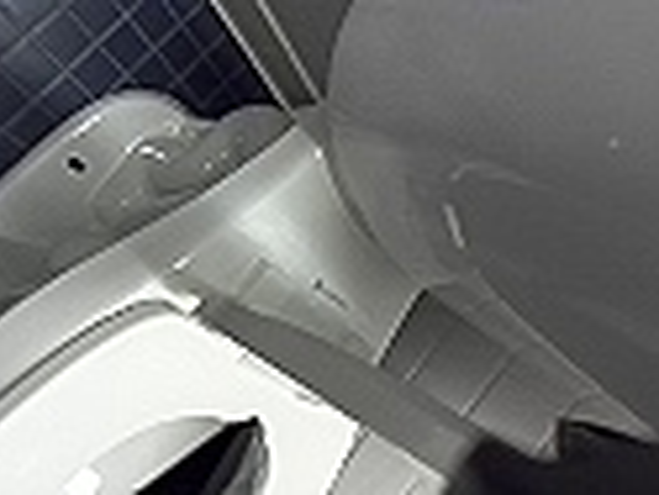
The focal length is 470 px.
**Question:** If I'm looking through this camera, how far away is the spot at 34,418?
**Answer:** 25.7cm

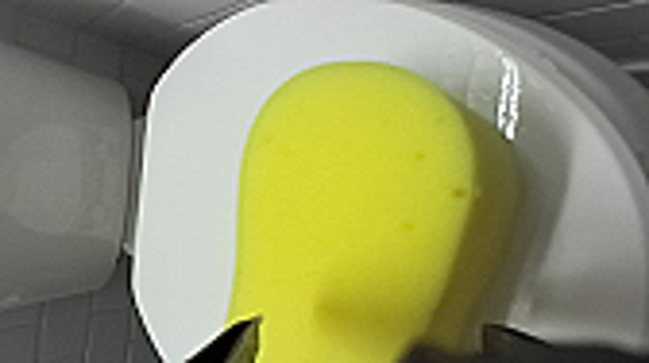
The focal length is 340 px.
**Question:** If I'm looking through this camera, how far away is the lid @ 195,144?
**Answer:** 34.1cm

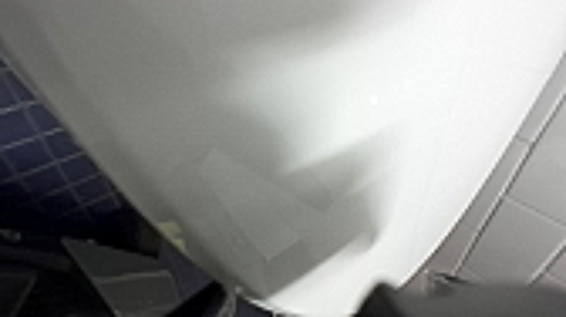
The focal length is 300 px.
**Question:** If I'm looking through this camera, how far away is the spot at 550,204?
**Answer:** 45.3cm

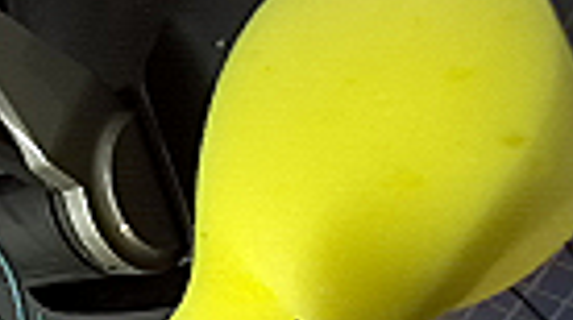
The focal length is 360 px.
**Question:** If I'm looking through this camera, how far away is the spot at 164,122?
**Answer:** 24.9cm

